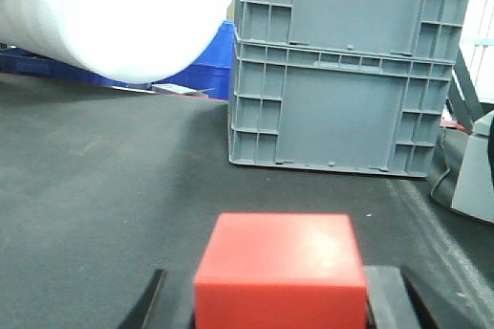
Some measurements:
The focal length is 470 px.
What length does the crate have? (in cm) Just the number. 38.8
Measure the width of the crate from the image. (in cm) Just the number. 21.7
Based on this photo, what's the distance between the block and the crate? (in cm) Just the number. 80.6
